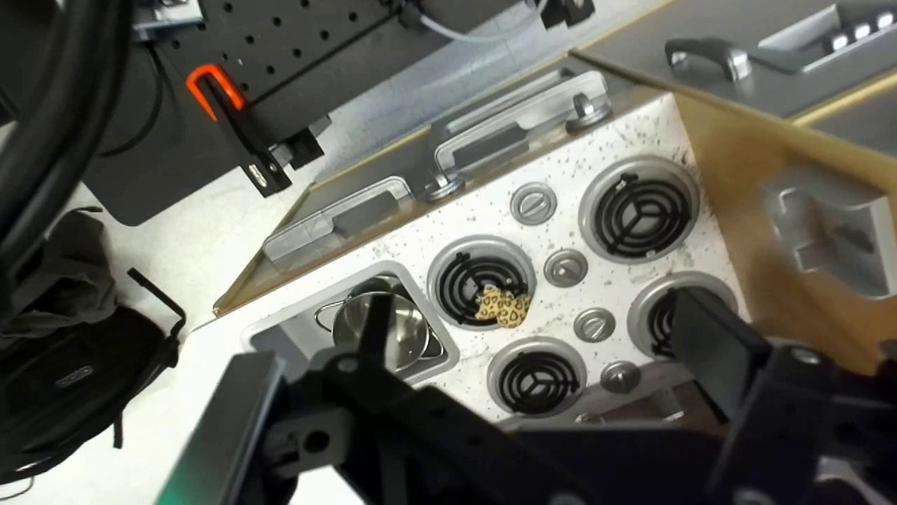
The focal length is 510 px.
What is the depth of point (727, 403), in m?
0.133
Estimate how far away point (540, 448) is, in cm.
8.6
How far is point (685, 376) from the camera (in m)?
0.689
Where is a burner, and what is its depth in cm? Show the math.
Pixel: (642, 197)
Edges: (580, 209), (698, 209)
Span in pixels = 698 - 580 = 118 px
Real span ≈ 13.0 cm
Distance = focal length * real span / span in pixels = 510 * 13.0 / 118 = 56.2 cm
